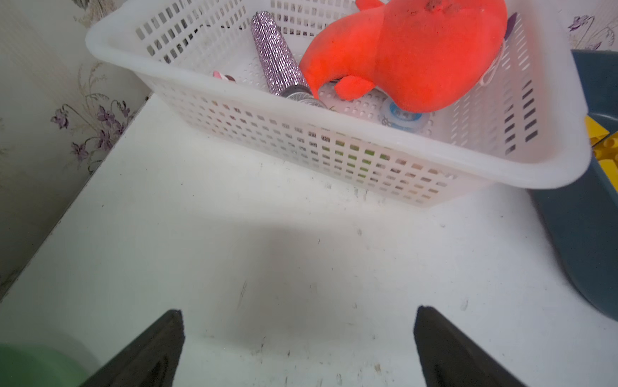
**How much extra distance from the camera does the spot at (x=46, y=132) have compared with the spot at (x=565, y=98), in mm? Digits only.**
108

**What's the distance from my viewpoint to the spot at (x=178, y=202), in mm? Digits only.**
228

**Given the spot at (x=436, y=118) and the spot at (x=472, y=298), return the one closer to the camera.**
spot at (x=472, y=298)

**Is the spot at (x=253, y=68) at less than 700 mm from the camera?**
yes

